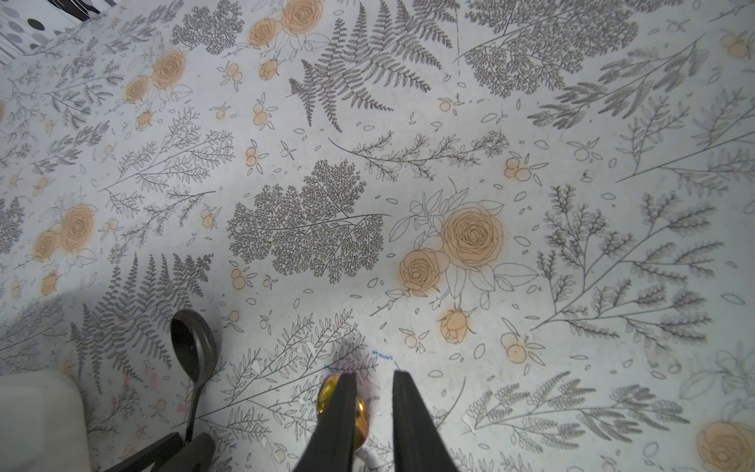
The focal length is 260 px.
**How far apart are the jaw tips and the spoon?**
approx. 16.3 centimeters

